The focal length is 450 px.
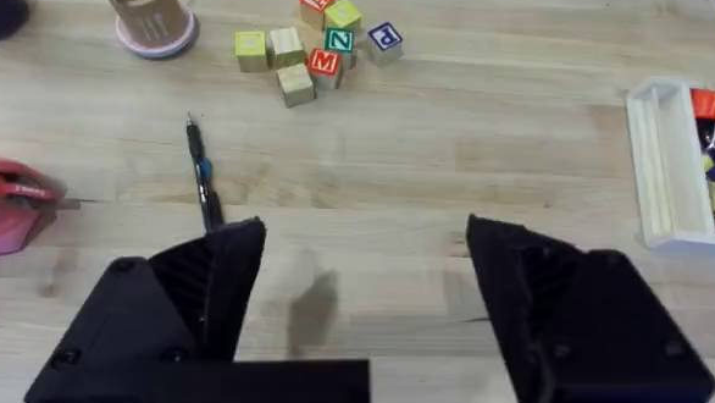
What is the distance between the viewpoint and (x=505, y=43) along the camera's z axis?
526 mm

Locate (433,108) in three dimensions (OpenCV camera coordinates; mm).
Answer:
(84, -103, 489)

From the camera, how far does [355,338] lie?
0.406m

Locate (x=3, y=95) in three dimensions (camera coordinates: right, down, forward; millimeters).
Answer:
(-357, -107, 452)

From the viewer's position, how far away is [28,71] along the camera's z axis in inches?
18.21

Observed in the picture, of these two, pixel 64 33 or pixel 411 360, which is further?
pixel 64 33

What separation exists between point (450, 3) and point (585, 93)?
192 mm

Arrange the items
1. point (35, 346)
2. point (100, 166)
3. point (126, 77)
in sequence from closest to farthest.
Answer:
point (35, 346) < point (100, 166) < point (126, 77)

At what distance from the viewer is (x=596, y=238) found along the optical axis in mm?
455

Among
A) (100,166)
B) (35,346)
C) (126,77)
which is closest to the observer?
(35,346)

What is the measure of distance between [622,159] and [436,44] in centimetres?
24.5

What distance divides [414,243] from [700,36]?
1.540 feet

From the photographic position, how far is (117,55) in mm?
477

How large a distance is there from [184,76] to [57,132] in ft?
0.440

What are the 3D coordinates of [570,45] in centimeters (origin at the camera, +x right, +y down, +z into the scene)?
(25.7, -18.8, 53.2)

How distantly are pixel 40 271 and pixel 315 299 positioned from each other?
24.6 centimetres

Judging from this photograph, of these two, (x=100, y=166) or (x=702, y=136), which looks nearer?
(x=100, y=166)

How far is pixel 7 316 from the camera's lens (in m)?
0.389

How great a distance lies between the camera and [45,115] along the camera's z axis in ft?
1.473

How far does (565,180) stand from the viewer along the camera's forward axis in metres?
0.473

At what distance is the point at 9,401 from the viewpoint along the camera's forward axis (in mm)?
369

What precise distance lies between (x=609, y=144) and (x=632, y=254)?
124 mm

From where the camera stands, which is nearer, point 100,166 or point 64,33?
point 100,166
